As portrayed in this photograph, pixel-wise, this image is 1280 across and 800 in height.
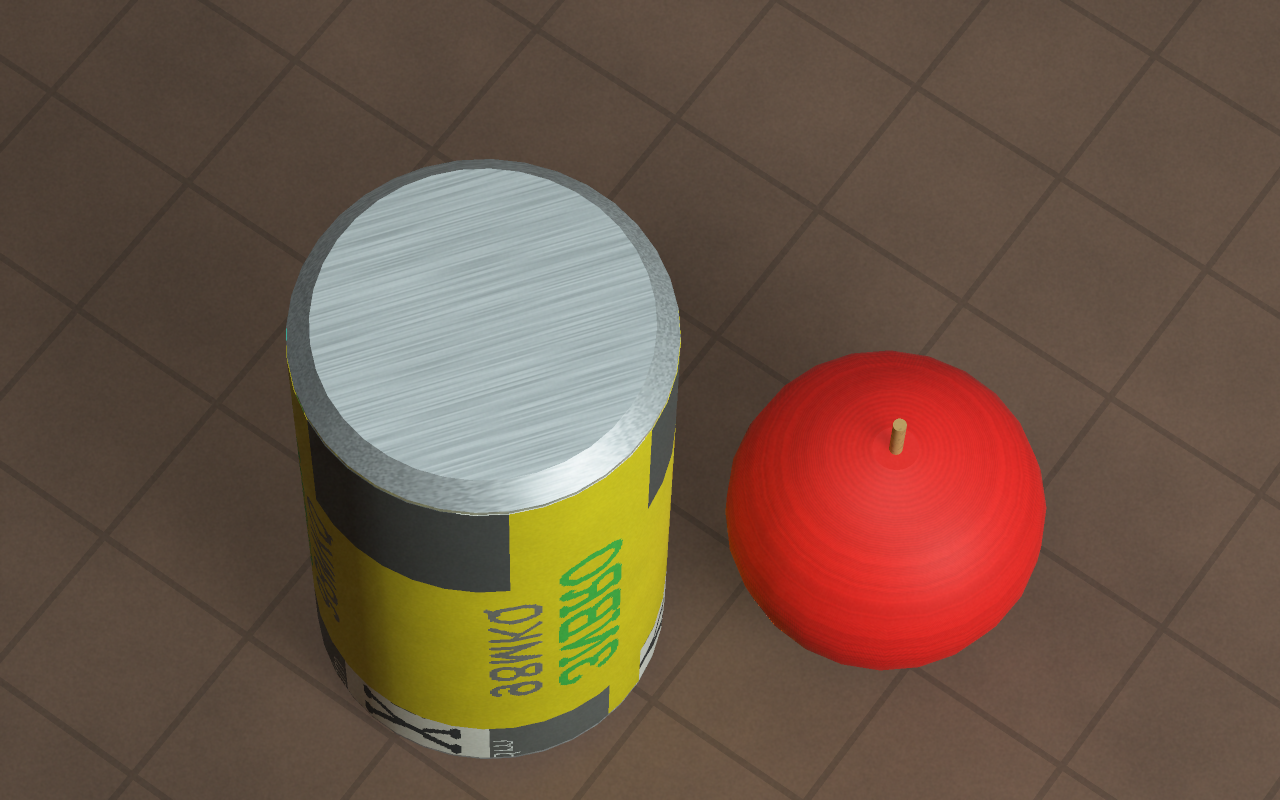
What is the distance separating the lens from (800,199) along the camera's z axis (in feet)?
2.902

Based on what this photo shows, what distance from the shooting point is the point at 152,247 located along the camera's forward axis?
877 mm

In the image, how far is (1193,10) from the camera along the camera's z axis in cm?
90.5

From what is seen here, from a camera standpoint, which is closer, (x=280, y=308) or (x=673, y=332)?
(x=673, y=332)

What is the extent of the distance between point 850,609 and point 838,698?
0.040 metres

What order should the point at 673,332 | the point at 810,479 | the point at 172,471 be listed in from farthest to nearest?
1. the point at 172,471
2. the point at 810,479
3. the point at 673,332

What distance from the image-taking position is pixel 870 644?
80.9cm

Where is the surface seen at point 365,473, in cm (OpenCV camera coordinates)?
(-4.5, 1.2, 72.7)

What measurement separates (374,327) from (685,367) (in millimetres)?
144

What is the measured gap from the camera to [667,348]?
73.6 cm

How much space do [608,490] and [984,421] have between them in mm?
101

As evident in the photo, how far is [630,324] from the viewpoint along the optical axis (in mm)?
736

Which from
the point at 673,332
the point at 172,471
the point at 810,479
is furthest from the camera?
the point at 172,471

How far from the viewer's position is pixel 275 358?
867 millimetres

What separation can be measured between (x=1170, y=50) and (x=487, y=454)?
0.770 feet

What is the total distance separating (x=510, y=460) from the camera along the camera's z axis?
2.377 ft

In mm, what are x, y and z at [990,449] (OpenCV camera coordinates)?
(64, 9, 806)

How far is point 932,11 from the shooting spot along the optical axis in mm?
904

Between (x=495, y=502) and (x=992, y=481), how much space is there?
4.66 inches

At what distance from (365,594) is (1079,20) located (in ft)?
0.719

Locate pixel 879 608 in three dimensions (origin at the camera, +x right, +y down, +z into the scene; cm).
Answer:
(4.3, 3.8, 80.2)

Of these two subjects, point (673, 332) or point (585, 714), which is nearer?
point (673, 332)
